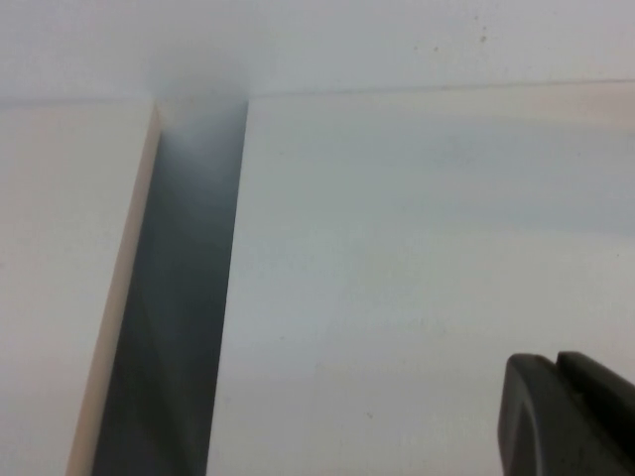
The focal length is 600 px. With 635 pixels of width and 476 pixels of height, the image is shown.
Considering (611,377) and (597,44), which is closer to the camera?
(611,377)

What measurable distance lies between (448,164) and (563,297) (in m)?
0.17

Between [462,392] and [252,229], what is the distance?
0.20 m

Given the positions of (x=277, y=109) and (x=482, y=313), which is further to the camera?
(x=277, y=109)

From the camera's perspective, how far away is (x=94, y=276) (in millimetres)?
464

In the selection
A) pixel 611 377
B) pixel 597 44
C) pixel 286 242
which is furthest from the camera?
pixel 597 44

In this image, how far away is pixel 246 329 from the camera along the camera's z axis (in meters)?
0.40

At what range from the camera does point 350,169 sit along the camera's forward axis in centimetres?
51.7

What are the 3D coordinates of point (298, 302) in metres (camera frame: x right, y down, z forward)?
(-0.011, 0.039, 0.409)

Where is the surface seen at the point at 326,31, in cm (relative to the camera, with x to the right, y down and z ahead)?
(1.2, -20.5, 57.5)

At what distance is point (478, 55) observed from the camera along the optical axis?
58.1 centimetres

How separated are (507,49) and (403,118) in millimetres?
119

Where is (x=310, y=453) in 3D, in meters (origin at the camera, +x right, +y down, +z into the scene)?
(-0.002, 0.115, 0.332)

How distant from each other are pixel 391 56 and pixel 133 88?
270mm

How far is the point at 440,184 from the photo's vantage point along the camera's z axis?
0.50 m

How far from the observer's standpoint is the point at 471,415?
339 mm

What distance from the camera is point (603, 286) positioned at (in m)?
0.41

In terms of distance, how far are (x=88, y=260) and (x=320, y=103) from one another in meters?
0.28

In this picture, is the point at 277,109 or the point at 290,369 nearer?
the point at 290,369

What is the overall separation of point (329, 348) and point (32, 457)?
185 mm

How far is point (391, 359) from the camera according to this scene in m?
0.37

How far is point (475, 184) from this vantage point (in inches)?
19.61

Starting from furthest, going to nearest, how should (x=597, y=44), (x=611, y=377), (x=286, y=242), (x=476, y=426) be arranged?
1. (x=597, y=44)
2. (x=286, y=242)
3. (x=476, y=426)
4. (x=611, y=377)
